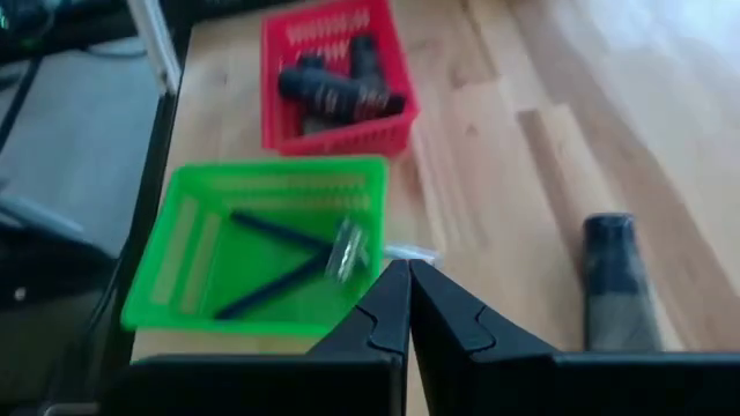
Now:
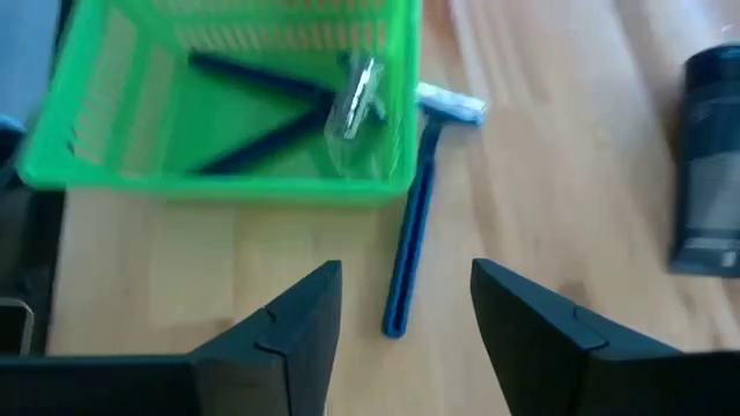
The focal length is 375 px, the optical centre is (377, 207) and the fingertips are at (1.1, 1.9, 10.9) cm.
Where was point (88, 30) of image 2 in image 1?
[169, 212]
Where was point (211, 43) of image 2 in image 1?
[246, 205]
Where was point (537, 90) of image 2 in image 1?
[480, 238]
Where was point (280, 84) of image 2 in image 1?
[294, 238]
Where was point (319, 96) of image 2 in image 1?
[321, 249]
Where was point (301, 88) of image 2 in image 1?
[308, 242]
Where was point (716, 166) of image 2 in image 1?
[607, 304]
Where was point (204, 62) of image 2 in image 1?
[240, 219]
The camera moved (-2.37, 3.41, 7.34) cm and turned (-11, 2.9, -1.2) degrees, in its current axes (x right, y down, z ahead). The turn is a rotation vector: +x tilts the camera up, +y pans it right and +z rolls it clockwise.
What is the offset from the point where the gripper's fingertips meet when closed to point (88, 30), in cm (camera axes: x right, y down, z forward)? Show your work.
Same point in image 1: (169, 212)
Lens distortion: small
Without the rotation = (169, 212) rotated by (11, -2.9, 1.2) degrees = (140, 133)
Disparity in y = 133 − 30 = 103 px
Pixels from centre = 133 − 207 = -74 px
Depth = (focal length × move down − pixels from centre × move ahead) / disparity = (375 × 3.41 − (-74) × 7.34) / 103 = (1278.75 − (-543.16)) / 103 = 1821.91 / 103 = 17.7 cm
Right of the camera ≈ -13.9 cm
Down from the camera ≈ -8.5 cm
From the fingertips = (right, down, depth) − fingertips = (-13.9, -8.5, 17.7) − (1.1, 1.9, 10.9) = (-15.0, -10.4, 6.8) cm
Between the fingers? no
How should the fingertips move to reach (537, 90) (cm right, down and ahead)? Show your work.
Same point in image 1: (480, 238)
Lens distortion: small
Without the rotation = (480, 238) rotated by (11, -2.9, 1.2) degrees = (460, 168)
Disparity in y = 168 − 90 = 78 px
Pixels from centre = 168 − 207 = -39 px
Depth = (focal length × move down − pixels from centre × move ahead) / disparity = (375 × 3.41 − (-39) × 7.34) / 78 = (1278.75 − (-286.26)) / 78 = 1565.01 / 78 = 20.1 cm
Right of the camera = (x − centre x) × depth / focal length = (537 − 377) × 20.1 / 375 = 8.6 cm
Down from the camera = (y − centre y) × depth / focal length = (90 − 207) × 20.1 / 375 = -6.3 cm
From the fingertips = (right, down, depth) − fingertips = (8.6, -6.3, 20.1) − (1.1, 1.9, 10.9) = (7.5, -8.2, 9.2) cm
Between the fingers? no
